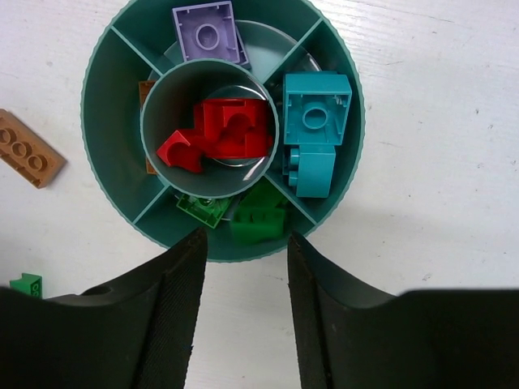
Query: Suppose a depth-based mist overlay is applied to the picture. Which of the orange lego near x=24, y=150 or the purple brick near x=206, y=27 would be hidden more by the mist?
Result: The orange lego
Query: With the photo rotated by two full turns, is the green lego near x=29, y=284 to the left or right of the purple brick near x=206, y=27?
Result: Left
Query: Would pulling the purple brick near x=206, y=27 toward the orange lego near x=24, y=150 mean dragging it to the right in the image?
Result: No
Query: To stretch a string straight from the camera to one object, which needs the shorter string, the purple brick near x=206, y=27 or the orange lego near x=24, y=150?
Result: The purple brick
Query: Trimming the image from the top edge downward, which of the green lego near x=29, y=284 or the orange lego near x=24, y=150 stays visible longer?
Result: The green lego
